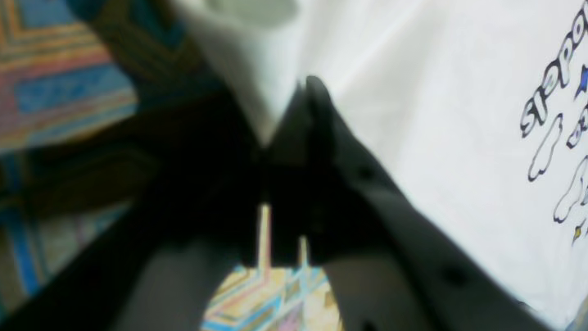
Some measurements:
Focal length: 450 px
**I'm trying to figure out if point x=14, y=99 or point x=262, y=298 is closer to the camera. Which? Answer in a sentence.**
That would be point x=14, y=99.

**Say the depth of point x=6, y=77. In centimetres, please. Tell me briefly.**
7.4 centimetres, roughly.

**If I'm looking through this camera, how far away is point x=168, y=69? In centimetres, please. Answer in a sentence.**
The depth is 9.2 centimetres.

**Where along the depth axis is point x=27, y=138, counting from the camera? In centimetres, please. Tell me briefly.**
Depth: 8.0 centimetres.

